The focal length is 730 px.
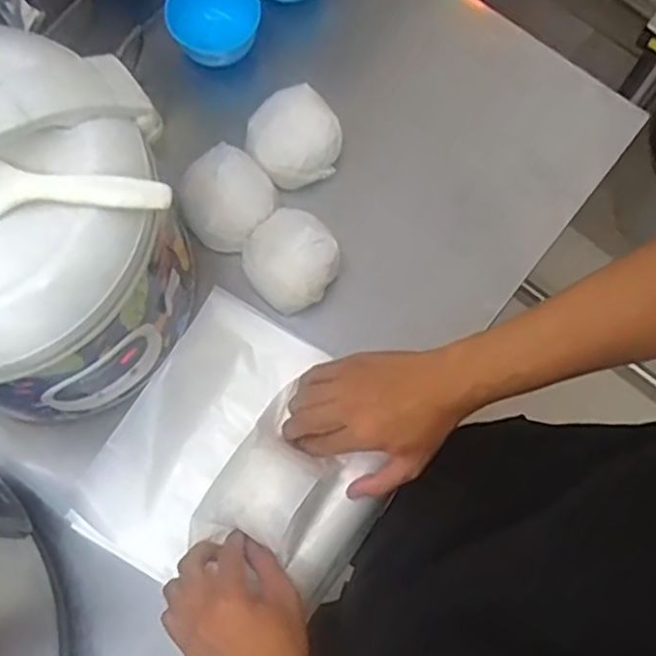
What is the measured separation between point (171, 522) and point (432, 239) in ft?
1.206

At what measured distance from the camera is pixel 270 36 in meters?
0.804

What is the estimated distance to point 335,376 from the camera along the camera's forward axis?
0.602 m

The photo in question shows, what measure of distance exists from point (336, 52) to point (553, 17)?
4.131 feet

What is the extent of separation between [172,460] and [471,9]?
0.549 metres

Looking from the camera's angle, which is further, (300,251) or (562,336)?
(300,251)

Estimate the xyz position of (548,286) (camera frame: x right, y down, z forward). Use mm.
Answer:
(451, -82, 1504)

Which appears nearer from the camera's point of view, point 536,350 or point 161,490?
point 536,350

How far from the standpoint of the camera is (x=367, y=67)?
0.810 m

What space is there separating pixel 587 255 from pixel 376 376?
3.595 ft

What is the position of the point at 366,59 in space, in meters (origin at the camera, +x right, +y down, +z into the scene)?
(0.041, -0.287, 0.808)

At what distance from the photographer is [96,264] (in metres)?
0.467

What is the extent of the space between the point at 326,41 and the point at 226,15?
0.381 feet

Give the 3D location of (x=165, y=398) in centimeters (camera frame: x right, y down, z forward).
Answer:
(-14.6, 6.4, 65.3)

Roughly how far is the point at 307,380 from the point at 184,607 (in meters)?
0.211

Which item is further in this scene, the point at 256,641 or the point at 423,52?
the point at 423,52

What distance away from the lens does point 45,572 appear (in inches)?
22.63

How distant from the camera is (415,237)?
72.6 centimetres

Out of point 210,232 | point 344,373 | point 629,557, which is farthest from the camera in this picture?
point 210,232

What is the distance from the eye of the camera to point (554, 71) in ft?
2.512

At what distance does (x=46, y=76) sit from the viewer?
1.556ft

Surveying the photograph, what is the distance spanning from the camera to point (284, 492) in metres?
0.600

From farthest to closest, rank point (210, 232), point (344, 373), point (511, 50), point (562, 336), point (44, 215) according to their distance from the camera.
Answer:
1. point (511, 50)
2. point (210, 232)
3. point (344, 373)
4. point (562, 336)
5. point (44, 215)
